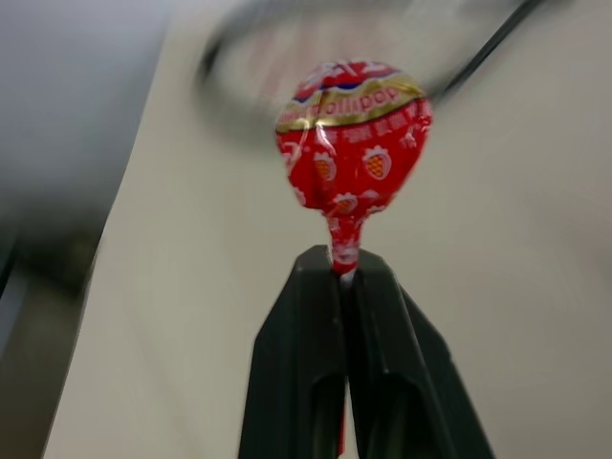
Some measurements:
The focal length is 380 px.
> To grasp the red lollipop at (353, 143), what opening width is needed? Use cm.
Somewhere near 2.8cm.
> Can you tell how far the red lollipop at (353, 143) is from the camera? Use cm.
Its depth is about 7.2cm.
